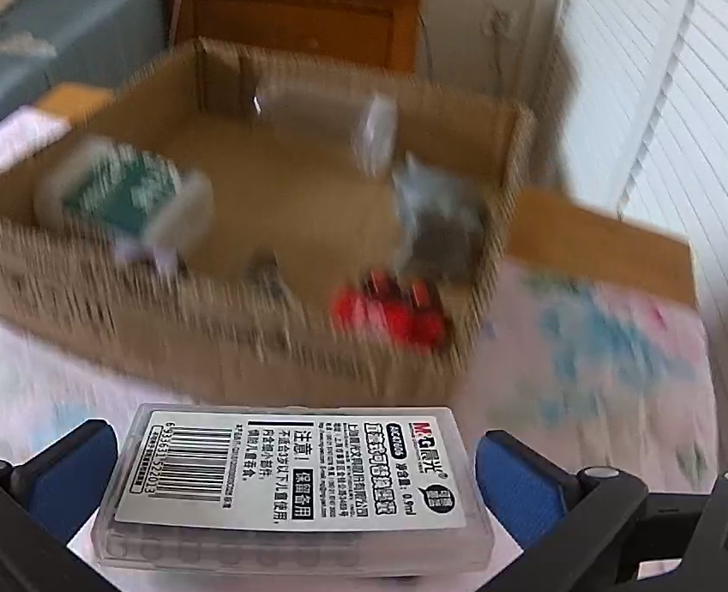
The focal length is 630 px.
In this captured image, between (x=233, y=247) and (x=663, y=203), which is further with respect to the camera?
(x=663, y=203)

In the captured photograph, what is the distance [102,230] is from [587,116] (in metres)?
0.991

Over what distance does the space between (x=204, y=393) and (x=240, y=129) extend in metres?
0.242

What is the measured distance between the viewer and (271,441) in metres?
0.134

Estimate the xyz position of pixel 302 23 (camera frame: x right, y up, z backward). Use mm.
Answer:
(-105, 494, -1087)

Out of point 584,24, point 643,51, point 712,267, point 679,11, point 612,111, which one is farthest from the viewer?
point 584,24

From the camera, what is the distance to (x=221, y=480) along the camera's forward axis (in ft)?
0.404

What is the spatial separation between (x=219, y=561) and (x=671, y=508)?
80 millimetres

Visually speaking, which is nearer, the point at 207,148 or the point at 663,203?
the point at 207,148

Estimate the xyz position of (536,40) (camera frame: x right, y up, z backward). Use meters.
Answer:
(0.425, 0.607, -1.418)

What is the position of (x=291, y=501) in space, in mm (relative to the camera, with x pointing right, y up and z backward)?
(-14, -40, -120)

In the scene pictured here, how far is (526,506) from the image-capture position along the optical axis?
113mm

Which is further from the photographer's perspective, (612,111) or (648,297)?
(612,111)

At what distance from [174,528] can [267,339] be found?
137mm

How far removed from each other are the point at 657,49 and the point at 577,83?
1.636ft

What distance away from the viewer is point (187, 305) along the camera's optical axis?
0.815 ft

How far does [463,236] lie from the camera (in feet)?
1.060

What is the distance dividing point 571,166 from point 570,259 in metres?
0.831

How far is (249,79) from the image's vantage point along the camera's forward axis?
1.453ft

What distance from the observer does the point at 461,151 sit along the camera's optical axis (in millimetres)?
432

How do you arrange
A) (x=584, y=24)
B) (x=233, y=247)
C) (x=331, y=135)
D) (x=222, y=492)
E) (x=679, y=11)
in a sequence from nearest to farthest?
(x=222, y=492) → (x=233, y=247) → (x=331, y=135) → (x=679, y=11) → (x=584, y=24)

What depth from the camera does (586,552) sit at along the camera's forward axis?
0.070 m

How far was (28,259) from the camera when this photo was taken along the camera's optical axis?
0.263m
